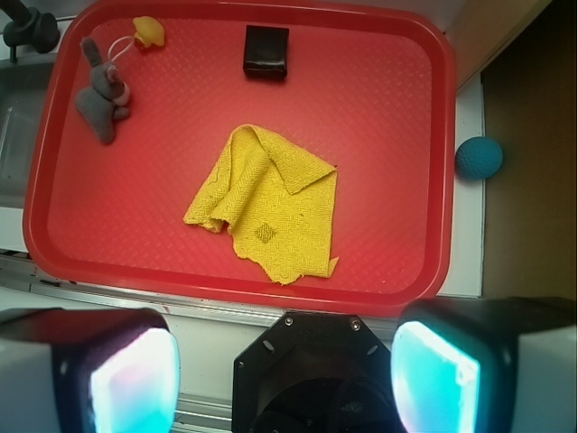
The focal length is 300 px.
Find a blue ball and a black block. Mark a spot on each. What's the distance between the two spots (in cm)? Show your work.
Blue ball: at (479, 159), depth ≈ 28.2 cm
Black block: at (266, 50), depth ≈ 29.0 cm
Gap in the image plane ≈ 23.5 cm
Depth gap = 29.0 - 28.2 = 0.8 cm
Straight-line distance = sqrt(gap in the image plane^2 + depth gap^2) = sqrt(23.5^2 + 0.8^2) = 23.5 cm
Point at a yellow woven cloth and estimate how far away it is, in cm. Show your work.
Position in the image: (270, 203)
Edge pixels: (212, 170), (331, 240)
Size in pixels = sqrt((331 - 212)^2 + (240 - 170)^2) = 138 px
Real size ≈ 13.5 cm
Distance from the camera = focal length * real size / size in pixels = 300 * 13.5 / 138 = 29.3 cm
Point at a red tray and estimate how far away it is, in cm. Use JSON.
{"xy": [380, 280], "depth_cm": 29.3}
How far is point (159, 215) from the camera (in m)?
0.299
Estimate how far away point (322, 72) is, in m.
0.308
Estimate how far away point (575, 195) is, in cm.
19.1
